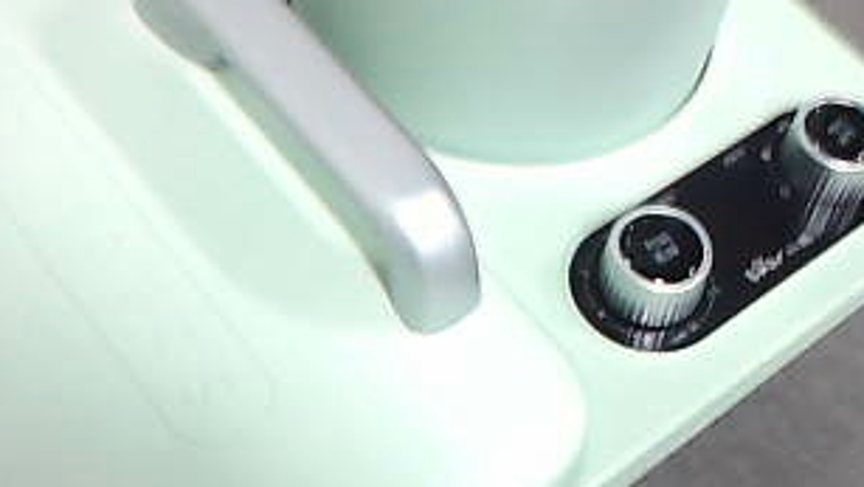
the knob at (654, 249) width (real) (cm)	3
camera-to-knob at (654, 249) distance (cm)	40
